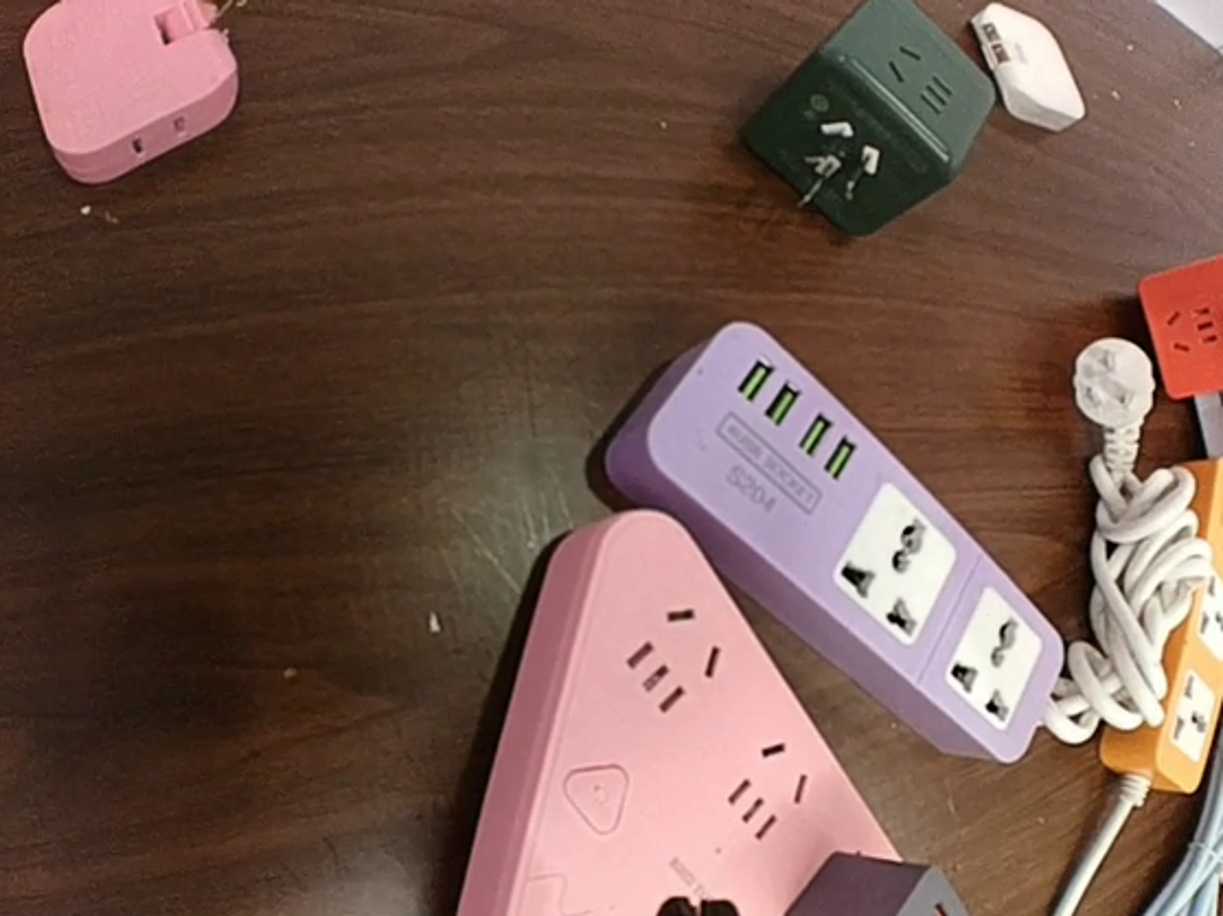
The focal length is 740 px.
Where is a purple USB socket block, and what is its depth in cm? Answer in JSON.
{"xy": [739, 443], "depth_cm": 18.0}
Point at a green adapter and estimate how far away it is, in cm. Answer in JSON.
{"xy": [875, 121], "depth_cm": 18.7}
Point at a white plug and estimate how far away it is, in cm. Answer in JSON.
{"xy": [1026, 60], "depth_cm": 28.2}
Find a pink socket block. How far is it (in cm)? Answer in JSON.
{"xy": [660, 772], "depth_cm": 15.8}
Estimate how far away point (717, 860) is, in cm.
16.1
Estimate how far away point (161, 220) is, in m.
0.15
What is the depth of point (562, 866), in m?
0.14
